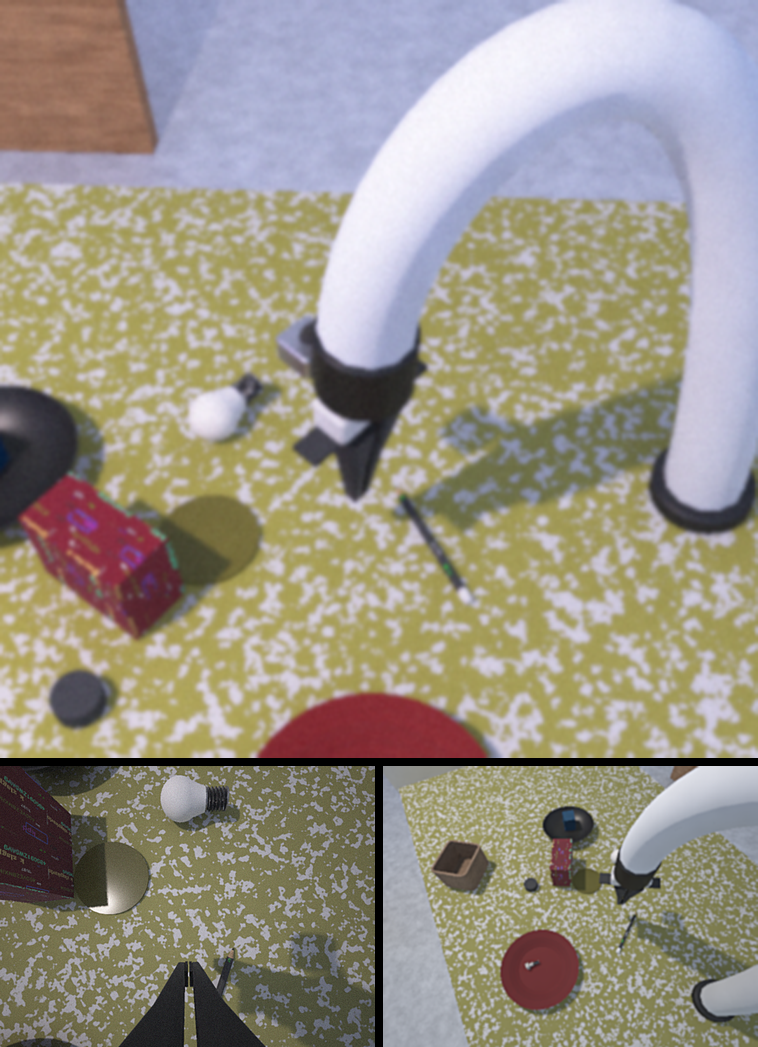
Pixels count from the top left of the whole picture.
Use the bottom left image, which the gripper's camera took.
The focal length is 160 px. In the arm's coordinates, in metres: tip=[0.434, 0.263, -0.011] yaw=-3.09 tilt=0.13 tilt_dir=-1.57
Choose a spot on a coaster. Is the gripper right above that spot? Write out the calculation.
Coaster: pixel (111, 878)
Going straight down, the gripper lands at: (187, 954)
Error right in the image ≈ -0.092 m
Error up in the image ≈ 0.096 m
Image right, in the arm's axes = (cos(yaw), sin(yaw)) = (cos(-3.09), sin(-3.09)) = (-0.999, -0.052)
Image up, in the arm's axes = (-sin(yaw), cos(yaw)) = (0.052, -0.999)
Move = error right × image right + error up × image up = -0.092 × (-0.999, -0.052) + 0.096 × (0.052, -0.999) = (0.097, -0.091) m
New position = tip + move = (0.434, 0.263) + (0.097, -0.091) = (0.531, 0.172) m
Distance to move = √(0.097² + (-0.091)²) = 0.133 m
Lined up (within 0.02 m)? 0.133 ≥ 0.02, so no
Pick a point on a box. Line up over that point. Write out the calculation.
Box: pixel (33, 841)
Going straight down, the gripper lands at: (187, 954)
Error right in the image ≈ -0.143 m
Error up in the image ≈ 0.118 m
Image right, in the arm's axes = (cos(yaw), sin(yaw)) = (cos(-3.09), sin(-3.09)) = (-0.999, -0.052)
Image up, in the arm's axes = (-sin(yaw), cos(yaw)) = (0.052, -0.999)
Move = error right × image right + error up × image up = -0.143 × (-0.999, -0.052) + 0.118 × (0.052, -0.999) = (0.149, -0.110) m
New position = tip + move = (0.434, 0.263) + (0.149, -0.110) = (0.583, 0.153) m
Distance to move = √(0.149² + (-0.110)²) = 0.185 m
Lined up to begin with (within 0.02 m)? 0.185 ≥ 0.02, so no
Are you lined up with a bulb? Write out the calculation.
Bulb: pixel (192, 799)
Going straight down, the gripper lands at: (187, 954)
Error right in the image ≈ 0.009 m
Error up in the image ≈ 0.170 m
Image right, in the arm's axes = (cos(yaw), sin(yaw)) = (cos(-3.09), sin(-3.09)) = (-0.999, -0.052)
Image up, in the arm's axes = (-sin(yaw), cos(yaw)) = (0.052, -0.999)
Move = error right × image right + error up × image up = 0.009 × (-0.999, -0.052) + 0.170 × (0.052, -0.999) = (0.000, -0.170) m
New position = tip + move = (0.434, 0.263) + (0.000, -0.170) = (0.434, 0.093) m
Distance to move = √(0.000² + (-0.170)²) = 0.170 m
Lined up (within 0.02 m)? 0.170 ≥ 0.02, so no
